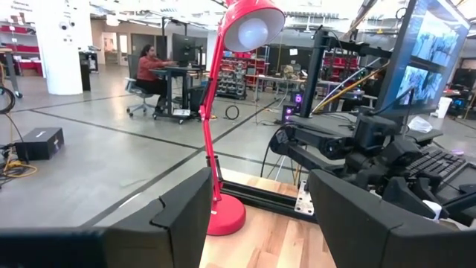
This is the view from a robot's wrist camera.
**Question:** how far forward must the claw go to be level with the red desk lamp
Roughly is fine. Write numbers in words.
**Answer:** thirty-eight centimetres

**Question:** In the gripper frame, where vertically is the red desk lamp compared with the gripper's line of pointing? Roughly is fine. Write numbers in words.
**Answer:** ten centimetres up

